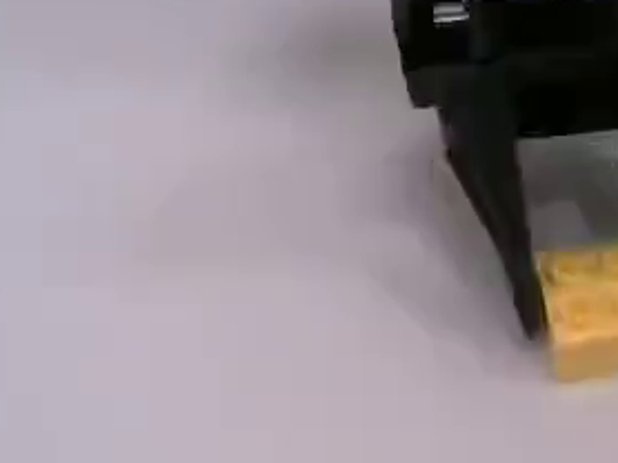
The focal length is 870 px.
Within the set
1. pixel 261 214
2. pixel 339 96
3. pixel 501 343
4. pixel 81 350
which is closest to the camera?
pixel 501 343

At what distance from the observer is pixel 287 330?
0.286 meters

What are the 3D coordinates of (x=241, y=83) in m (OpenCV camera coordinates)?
(-0.027, -0.062, 0.394)

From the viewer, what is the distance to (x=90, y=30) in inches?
17.81

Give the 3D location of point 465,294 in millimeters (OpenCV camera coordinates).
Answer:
(51, 20, 280)

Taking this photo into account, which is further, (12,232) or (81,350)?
(12,232)

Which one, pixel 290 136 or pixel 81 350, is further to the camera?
pixel 290 136

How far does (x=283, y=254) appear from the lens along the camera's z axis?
31.2cm

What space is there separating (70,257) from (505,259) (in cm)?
16.4

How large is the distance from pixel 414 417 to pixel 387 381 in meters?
0.016

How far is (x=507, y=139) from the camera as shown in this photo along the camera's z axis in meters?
0.242

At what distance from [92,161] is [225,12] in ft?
0.363

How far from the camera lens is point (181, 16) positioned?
1.462ft

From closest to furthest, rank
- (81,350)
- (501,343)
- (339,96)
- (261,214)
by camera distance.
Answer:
1. (501,343)
2. (81,350)
3. (261,214)
4. (339,96)

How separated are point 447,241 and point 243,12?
0.190 meters

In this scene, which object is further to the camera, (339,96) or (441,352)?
(339,96)

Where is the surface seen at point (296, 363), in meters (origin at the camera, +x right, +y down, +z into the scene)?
(-0.003, 0.041, 0.275)

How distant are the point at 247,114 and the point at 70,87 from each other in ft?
0.295

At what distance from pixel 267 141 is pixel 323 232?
61 millimetres

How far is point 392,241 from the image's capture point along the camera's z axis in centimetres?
30.5

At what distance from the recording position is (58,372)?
0.295 meters

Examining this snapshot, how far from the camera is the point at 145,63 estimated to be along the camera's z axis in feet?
1.381

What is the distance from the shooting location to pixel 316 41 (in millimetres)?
407
